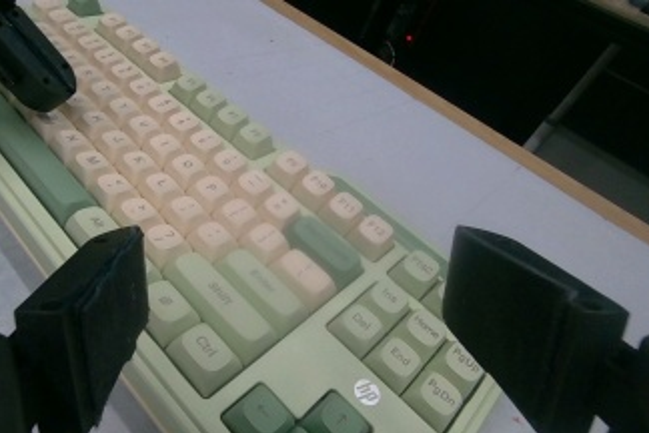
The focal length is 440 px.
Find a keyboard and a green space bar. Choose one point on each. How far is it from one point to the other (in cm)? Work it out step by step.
Keyboard: at (301, 375), depth ≈ 16.0 cm
Green space bar: at (61, 193), depth ≈ 18.5 cm
Difference in the image plane ≈ 12.2 cm
Depth difference = 18.5 - 16.0 = 2.5 cm
Straight-line distance = √(difference in the image plane² + depth difference²) = √(12.2² + 2.5²) = 12.5 cm
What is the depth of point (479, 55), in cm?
160.6
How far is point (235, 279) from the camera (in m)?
0.178
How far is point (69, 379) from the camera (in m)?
0.066
